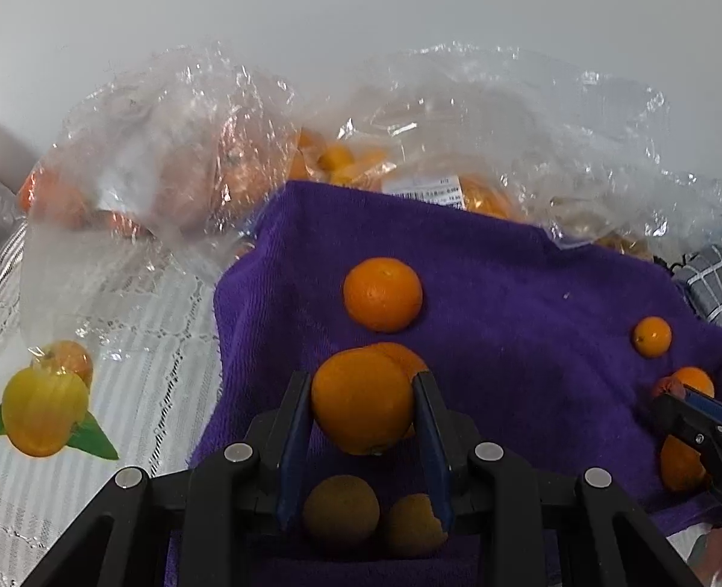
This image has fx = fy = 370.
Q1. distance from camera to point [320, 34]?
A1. 9.7 inches.

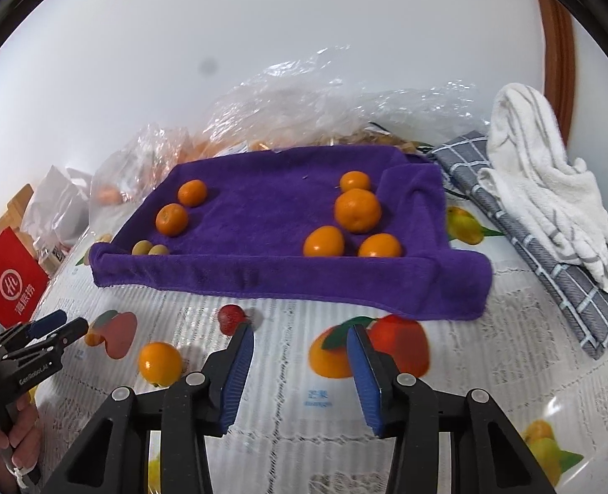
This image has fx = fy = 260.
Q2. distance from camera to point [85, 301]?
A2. 9.0 inches.

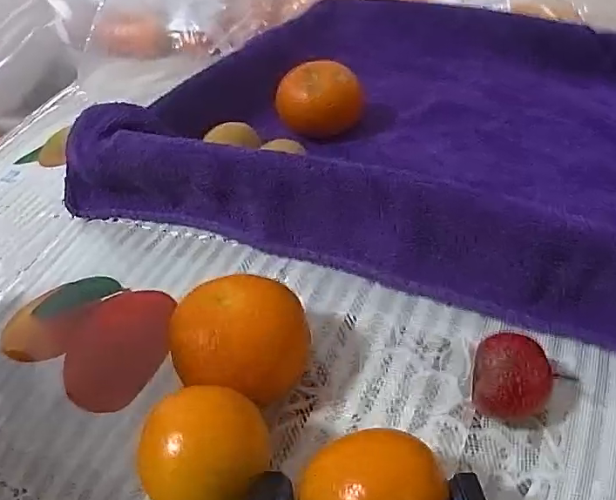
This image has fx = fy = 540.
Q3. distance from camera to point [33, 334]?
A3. 7.5 inches.

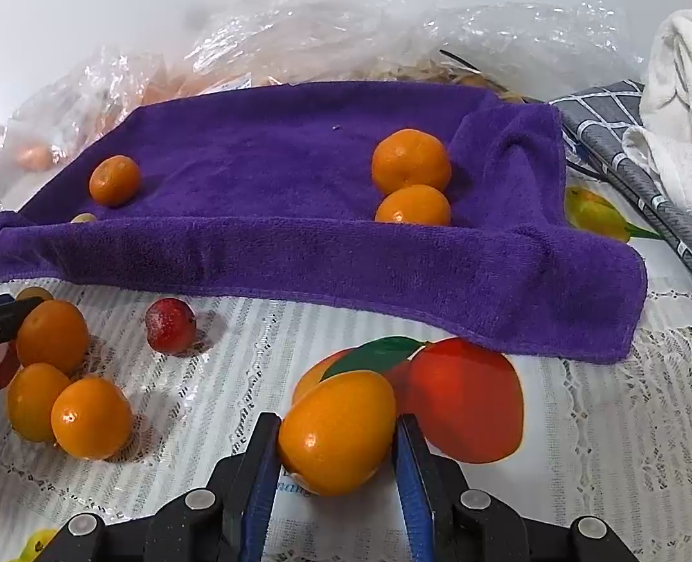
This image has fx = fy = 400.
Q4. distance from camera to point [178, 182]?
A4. 10.5 inches.

